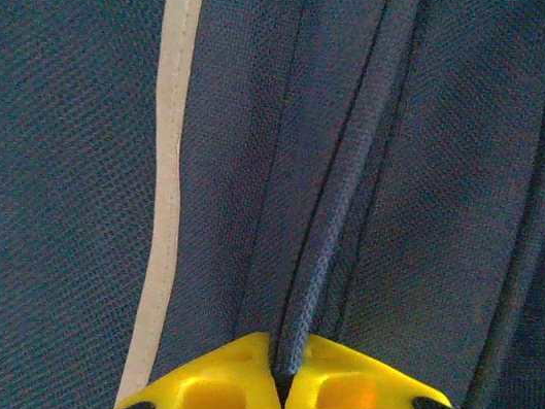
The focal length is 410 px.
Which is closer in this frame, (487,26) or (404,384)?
(404,384)

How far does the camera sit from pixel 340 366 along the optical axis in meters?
0.074

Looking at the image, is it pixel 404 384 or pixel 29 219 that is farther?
pixel 29 219

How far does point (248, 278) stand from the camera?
110 millimetres

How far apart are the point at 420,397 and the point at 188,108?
8.5 cm

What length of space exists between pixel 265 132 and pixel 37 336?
8.6 cm

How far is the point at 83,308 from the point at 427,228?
9.7 cm

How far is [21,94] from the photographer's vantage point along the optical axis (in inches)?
4.28

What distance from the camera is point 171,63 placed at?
10.5 cm

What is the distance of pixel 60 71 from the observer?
107mm

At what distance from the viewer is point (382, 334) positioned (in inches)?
4.25

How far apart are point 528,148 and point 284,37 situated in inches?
2.76

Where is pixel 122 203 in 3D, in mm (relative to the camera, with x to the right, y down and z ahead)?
(-41, 0, 111)

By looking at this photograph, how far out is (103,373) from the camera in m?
0.116

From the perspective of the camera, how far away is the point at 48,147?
0.361ft

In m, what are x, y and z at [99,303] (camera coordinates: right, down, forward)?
(-0.049, 0.028, 0.114)

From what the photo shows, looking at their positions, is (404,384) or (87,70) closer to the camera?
(404,384)

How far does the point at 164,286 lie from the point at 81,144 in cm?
4.5

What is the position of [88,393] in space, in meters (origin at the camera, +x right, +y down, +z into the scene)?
(-0.053, 0.054, 0.116)

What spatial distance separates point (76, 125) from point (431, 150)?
9.5 cm

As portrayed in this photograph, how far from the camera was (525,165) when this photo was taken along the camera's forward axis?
0.344ft
